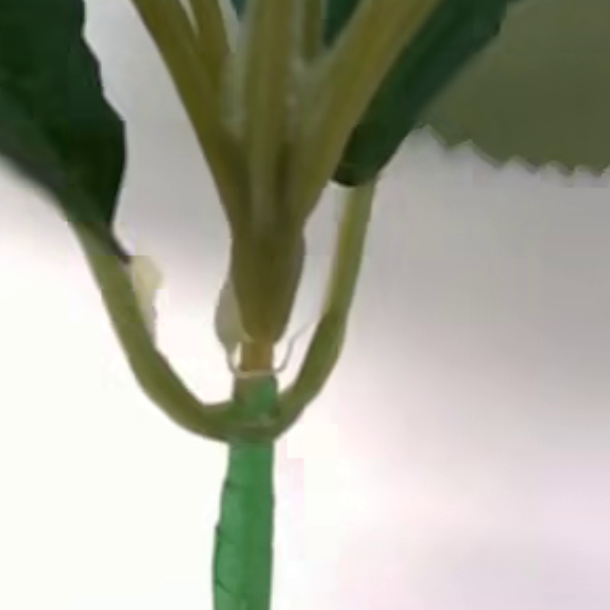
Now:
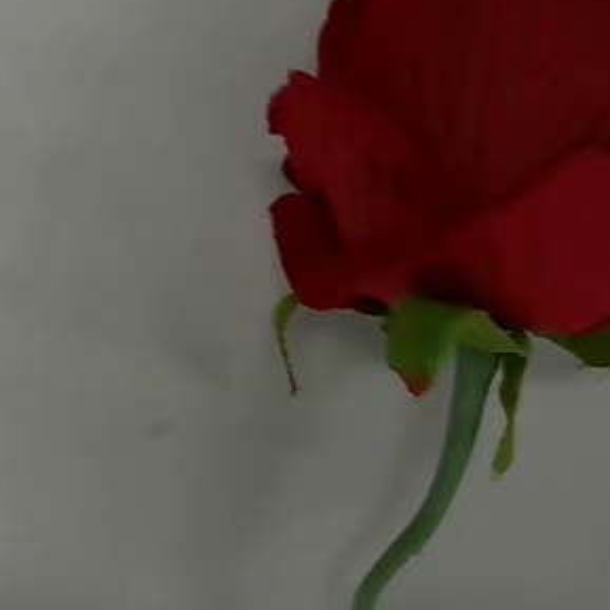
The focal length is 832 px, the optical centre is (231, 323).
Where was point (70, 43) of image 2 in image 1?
out of view
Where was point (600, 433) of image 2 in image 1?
out of view
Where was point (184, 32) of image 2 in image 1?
out of view
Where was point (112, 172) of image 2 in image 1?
out of view
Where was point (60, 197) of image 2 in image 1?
out of view
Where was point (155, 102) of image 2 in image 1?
out of view
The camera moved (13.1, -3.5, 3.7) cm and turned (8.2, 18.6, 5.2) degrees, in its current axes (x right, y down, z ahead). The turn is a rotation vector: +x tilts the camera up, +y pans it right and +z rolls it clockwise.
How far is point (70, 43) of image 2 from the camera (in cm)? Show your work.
In image 1: out of view, so can't triangulate
Depth ~ 14.7 cm
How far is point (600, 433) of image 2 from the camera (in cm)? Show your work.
In image 1: out of view, so can't triangulate
Depth ~ 19.2 cm
